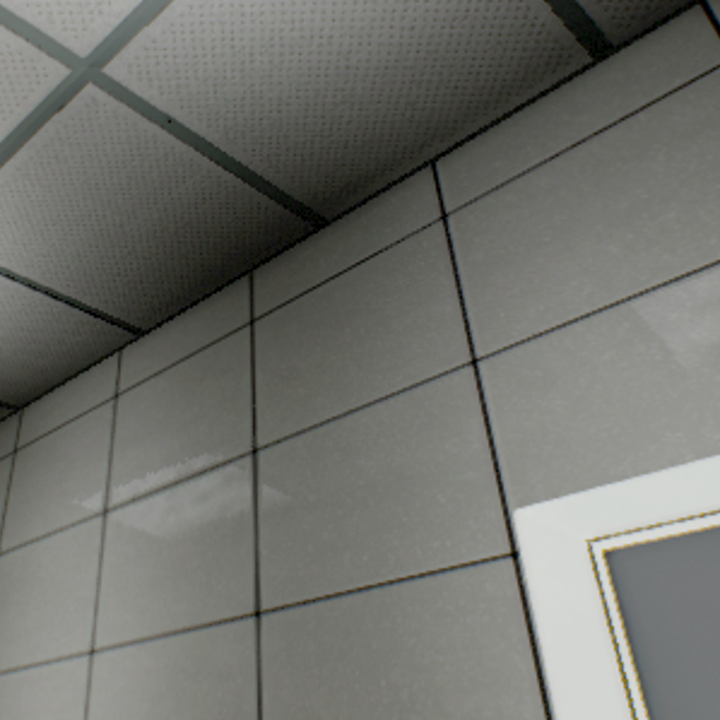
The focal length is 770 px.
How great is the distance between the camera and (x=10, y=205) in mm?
2364

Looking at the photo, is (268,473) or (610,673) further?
(268,473)

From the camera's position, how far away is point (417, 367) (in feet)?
7.24

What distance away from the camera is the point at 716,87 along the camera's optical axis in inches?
75.4

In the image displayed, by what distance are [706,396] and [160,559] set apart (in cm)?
176

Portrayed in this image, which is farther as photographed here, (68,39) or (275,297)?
(275,297)

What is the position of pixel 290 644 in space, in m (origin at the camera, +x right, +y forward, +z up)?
(-0.21, 2.18, -0.75)

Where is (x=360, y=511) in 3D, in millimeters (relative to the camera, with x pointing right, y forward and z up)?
(-17, 2173, -399)

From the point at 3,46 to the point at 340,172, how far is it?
106 centimetres

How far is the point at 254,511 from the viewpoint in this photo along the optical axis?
95.6 inches

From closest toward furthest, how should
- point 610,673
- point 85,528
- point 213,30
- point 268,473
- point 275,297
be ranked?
point 610,673
point 213,30
point 268,473
point 275,297
point 85,528

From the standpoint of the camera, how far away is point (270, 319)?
8.80 feet

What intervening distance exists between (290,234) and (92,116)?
2.70ft

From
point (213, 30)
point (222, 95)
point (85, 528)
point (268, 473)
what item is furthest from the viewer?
point (85, 528)

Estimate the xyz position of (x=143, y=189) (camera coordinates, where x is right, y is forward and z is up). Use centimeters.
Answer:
(-70, 236, 55)

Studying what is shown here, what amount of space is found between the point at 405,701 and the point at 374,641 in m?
0.15

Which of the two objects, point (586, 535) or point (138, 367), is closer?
point (586, 535)

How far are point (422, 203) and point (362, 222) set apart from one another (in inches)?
9.3

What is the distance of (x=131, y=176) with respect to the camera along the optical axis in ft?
7.58

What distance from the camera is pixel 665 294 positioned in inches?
72.3

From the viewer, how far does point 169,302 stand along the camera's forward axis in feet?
9.69

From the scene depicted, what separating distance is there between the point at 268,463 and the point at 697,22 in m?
1.69

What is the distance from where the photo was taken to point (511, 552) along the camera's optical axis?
6.14ft
